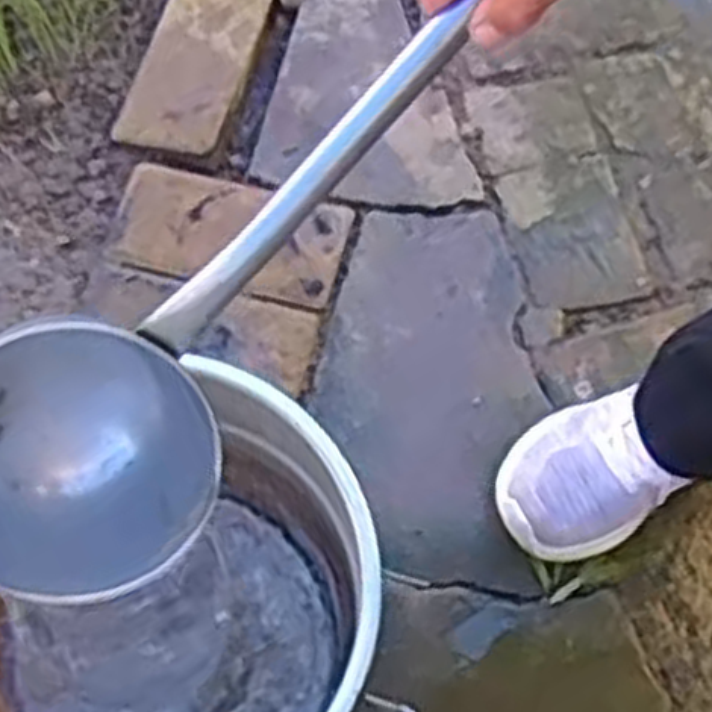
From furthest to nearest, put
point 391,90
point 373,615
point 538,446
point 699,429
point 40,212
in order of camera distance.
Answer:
point 40,212
point 538,446
point 699,429
point 373,615
point 391,90

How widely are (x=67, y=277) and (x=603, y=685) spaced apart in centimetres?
51.7

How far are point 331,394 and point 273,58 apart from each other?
32.5cm

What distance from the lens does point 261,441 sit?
0.772 metres

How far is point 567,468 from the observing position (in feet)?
2.776

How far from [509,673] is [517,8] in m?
0.497

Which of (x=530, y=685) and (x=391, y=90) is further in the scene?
(x=530, y=685)

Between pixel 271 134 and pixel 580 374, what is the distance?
0.327 meters

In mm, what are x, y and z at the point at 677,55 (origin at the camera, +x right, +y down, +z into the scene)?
(286, -268, 1079)

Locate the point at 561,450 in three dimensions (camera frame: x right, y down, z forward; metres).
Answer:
(0.148, 0.069, 0.859)

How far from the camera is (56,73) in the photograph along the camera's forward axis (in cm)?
105.5

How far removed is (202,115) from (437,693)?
0.516 meters

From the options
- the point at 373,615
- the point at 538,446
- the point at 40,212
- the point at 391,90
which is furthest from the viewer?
the point at 40,212

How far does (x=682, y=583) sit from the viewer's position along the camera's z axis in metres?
0.886

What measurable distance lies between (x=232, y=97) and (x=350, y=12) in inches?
5.37

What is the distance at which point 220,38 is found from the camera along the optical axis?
1.039 meters

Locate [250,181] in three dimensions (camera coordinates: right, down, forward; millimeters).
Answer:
(-88, -146, 983)

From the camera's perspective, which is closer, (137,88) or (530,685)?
(530,685)

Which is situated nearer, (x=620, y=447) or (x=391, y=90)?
(x=391, y=90)

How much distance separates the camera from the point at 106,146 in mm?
1013

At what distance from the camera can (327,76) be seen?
1021 mm

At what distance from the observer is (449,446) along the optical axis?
905 mm

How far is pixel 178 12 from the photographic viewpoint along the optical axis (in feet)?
3.481
